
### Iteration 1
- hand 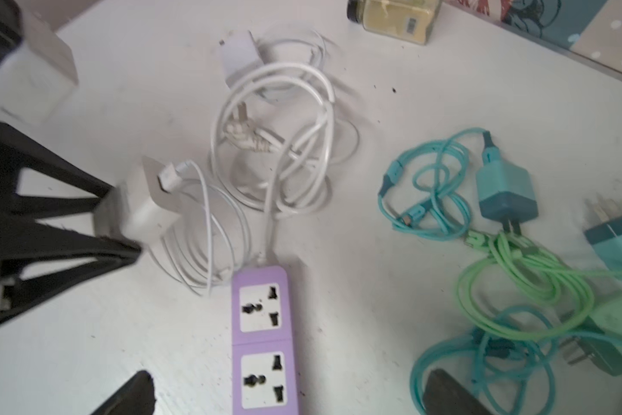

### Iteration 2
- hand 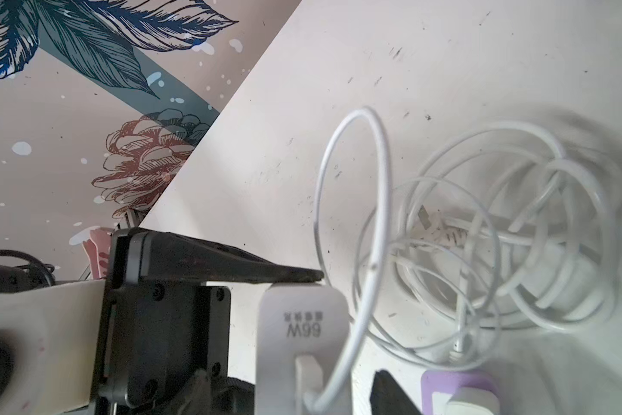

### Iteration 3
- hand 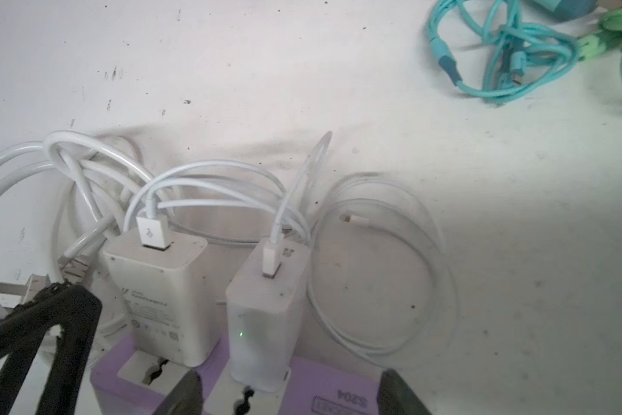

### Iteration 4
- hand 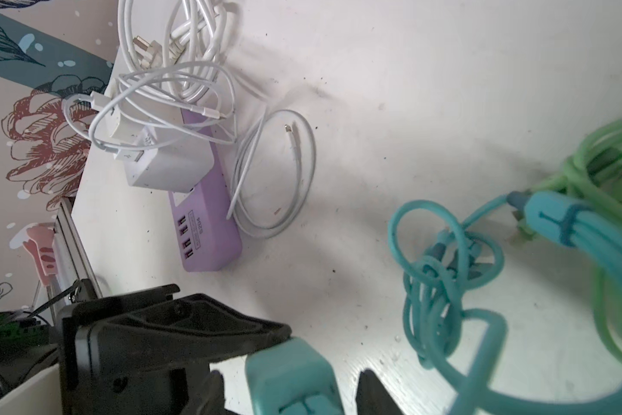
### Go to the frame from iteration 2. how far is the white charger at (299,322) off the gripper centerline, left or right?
Right: 4 mm.

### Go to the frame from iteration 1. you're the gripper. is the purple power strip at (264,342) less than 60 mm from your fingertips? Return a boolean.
False

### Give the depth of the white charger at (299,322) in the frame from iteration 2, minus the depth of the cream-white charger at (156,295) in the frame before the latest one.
-44 mm.

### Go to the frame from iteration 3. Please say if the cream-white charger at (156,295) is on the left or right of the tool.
Left.

